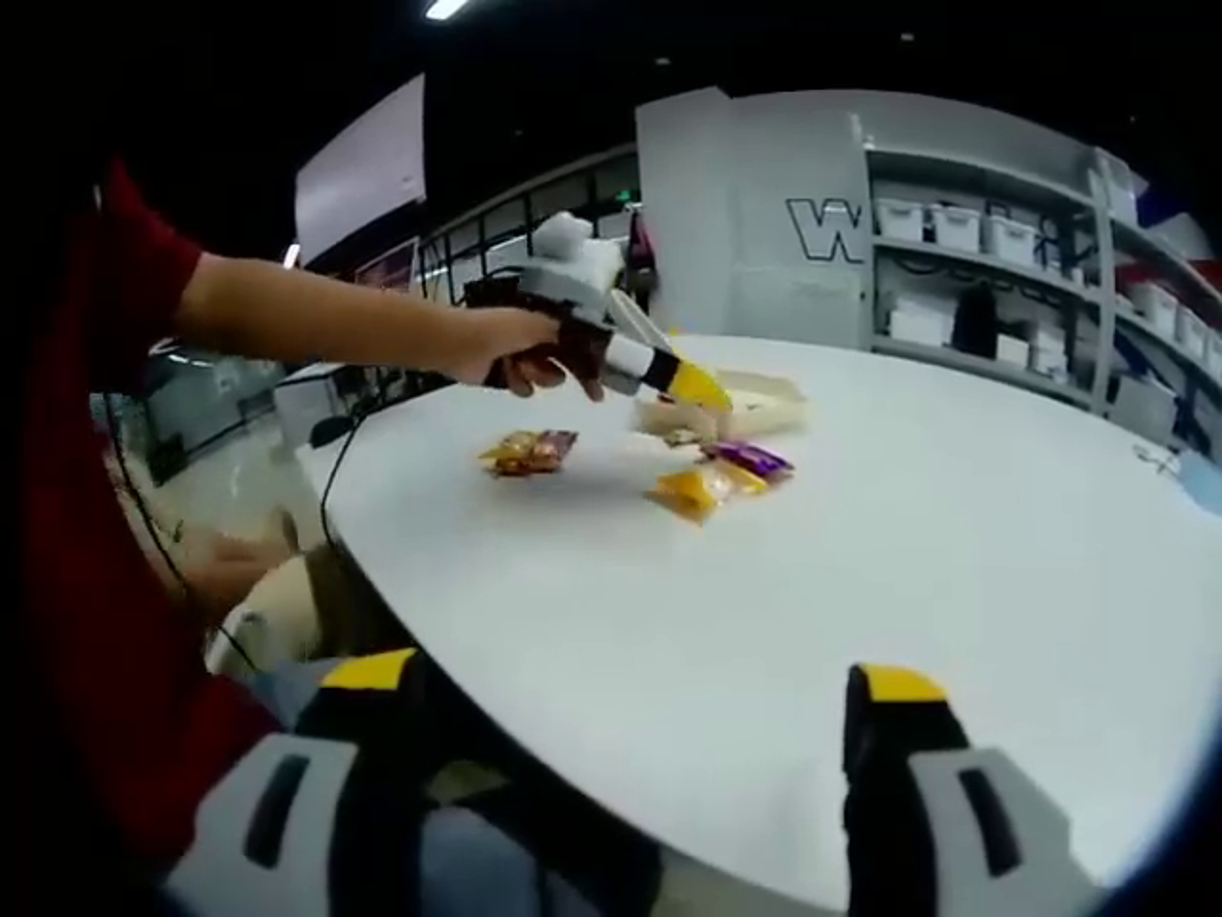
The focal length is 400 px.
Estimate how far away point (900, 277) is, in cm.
171.5
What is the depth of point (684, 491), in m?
0.288
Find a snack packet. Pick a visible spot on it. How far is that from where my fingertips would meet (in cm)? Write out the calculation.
Where the fingertips would meet: pixel (660, 642), depth ≈ 12.8 cm
Snack packet: pixel (694, 491), depth ≈ 28.3 cm
Ahead = object depth - fingertip depth = 28.3 - 12.8 = 15.5 cm
Right of the fingertips ≈ 3.6 cm
Down from the fingertips ≈ -4.6 cm
Distance = sqrt(ahead^2 + right^2 + down^2) = sqrt(15.5^2 + 3.6^2 + (-4.6)^2) = 16.6 cm
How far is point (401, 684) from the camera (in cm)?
8.3
